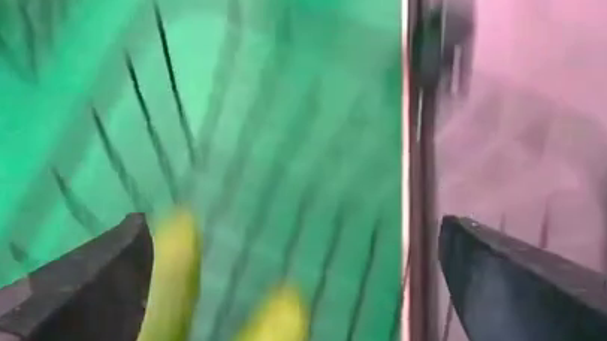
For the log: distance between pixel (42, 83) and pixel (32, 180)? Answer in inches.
Straight line: 2.6 in.
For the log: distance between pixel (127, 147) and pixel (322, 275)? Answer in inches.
Straight line: 5.9 in.
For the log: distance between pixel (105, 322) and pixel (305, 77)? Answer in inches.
Straight line: 11.8 in.
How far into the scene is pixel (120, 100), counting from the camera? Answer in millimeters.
Its depth is about 311 mm.
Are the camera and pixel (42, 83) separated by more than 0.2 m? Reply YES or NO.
YES
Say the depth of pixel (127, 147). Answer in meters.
Depth: 0.302 m.
